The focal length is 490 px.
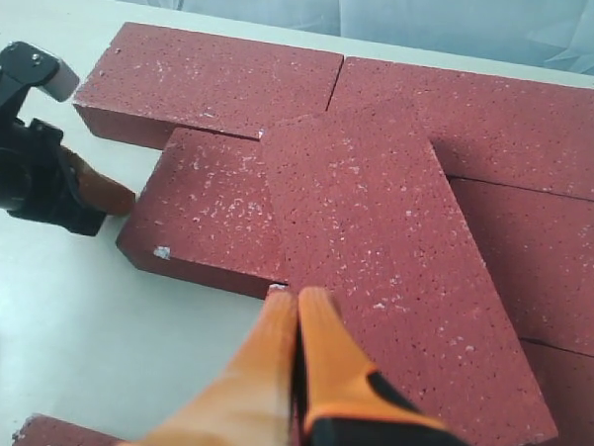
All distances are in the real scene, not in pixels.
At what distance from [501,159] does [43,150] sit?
1.096 feet

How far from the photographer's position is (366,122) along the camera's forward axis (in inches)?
13.78

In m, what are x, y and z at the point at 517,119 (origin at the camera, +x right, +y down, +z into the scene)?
(0.183, -0.086, 0.402)

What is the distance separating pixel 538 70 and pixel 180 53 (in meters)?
0.362

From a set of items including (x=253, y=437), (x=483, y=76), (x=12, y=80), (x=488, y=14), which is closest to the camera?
(x=253, y=437)

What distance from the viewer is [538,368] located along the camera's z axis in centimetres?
30.7

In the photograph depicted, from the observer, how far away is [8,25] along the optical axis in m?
0.585

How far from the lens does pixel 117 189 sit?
39.9 centimetres

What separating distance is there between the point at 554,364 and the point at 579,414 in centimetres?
3.0

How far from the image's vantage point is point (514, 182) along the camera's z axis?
37.3cm

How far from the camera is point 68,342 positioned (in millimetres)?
389

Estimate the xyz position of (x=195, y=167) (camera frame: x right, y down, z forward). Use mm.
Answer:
(-84, -46, 404)

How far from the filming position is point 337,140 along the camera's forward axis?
1.129 feet

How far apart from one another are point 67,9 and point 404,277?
0.544 meters

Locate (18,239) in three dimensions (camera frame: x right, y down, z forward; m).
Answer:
(-0.245, 0.014, 0.437)

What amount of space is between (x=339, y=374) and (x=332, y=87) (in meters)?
0.385

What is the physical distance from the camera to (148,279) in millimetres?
410

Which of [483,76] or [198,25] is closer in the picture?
[483,76]

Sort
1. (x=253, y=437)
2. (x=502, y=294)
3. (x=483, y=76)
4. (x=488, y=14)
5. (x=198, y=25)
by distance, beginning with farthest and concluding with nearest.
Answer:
1. (x=198, y=25)
2. (x=488, y=14)
3. (x=483, y=76)
4. (x=502, y=294)
5. (x=253, y=437)

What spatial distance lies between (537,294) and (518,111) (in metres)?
0.163

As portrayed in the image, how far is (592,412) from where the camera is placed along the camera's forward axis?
29.3 centimetres

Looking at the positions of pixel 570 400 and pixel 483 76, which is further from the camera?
pixel 483 76

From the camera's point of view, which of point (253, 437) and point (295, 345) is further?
point (295, 345)
